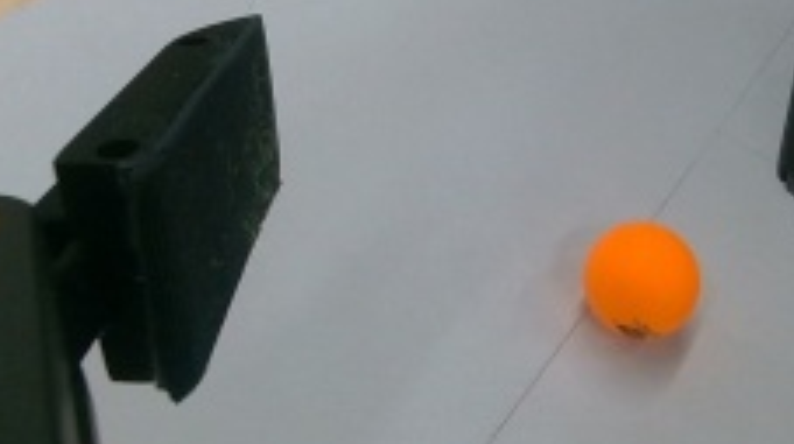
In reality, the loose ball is 3.9cm wide.
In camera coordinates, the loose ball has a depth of 24.9cm.
